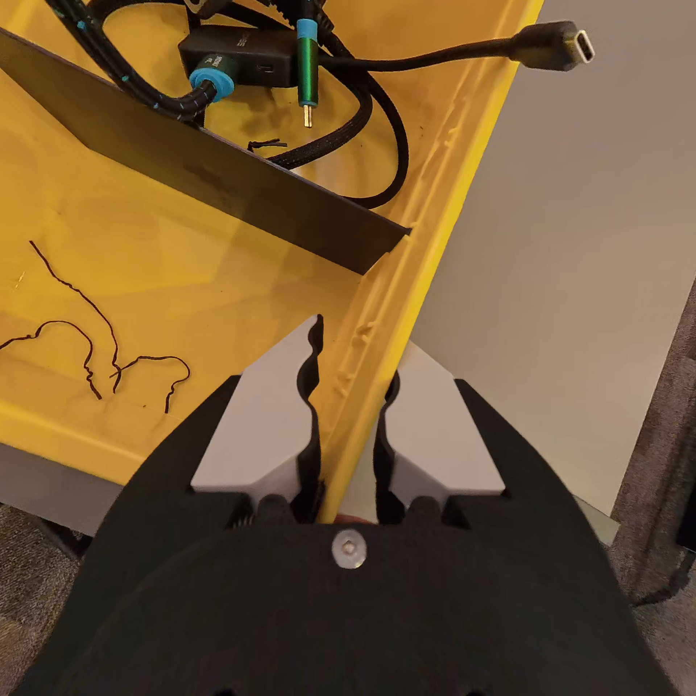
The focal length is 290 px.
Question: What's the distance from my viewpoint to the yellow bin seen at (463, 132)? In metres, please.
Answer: Its depth is about 0.118 m.

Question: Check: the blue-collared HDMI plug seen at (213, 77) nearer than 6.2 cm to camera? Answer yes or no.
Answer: No.

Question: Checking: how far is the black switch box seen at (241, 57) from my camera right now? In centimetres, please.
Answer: That's 14.5 cm.

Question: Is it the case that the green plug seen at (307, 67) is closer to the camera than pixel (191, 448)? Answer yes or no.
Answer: No.

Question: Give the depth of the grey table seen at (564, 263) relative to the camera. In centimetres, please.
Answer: 21.7 cm from the camera.

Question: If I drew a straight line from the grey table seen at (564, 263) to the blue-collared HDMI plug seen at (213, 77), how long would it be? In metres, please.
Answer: Looks like 0.244 m.

